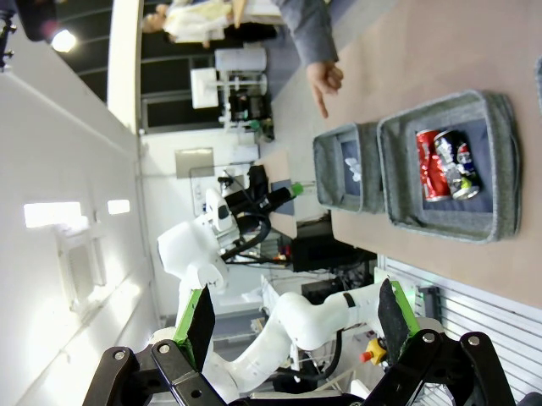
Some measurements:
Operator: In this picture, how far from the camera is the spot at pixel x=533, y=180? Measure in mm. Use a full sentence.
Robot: The spot at pixel x=533, y=180 has a depth from the camera of 325 mm.
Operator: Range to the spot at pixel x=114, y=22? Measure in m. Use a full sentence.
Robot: The camera sees the spot at pixel x=114, y=22 at a depth of 5.389 m.
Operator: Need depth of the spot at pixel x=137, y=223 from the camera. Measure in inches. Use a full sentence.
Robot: The spot at pixel x=137, y=223 is at a depth of 212.0 in.
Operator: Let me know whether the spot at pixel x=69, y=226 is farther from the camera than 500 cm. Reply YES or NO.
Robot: NO
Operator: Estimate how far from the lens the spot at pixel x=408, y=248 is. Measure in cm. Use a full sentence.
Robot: Measured from the camera, the spot at pixel x=408, y=248 is 66.2 cm away.
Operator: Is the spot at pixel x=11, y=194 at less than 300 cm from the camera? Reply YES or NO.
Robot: YES
